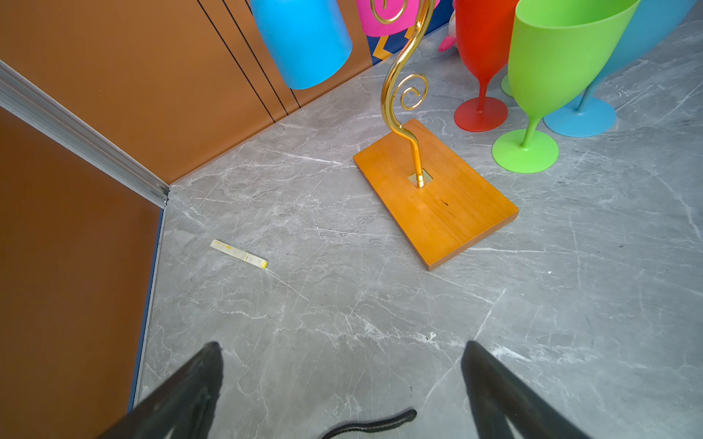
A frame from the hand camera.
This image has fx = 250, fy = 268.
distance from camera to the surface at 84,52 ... 43cm.
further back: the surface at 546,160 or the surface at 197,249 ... The surface at 197,249.
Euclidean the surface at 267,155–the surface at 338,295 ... 34cm.
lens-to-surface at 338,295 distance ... 32cm.
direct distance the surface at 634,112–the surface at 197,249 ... 68cm.
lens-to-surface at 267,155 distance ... 53cm.
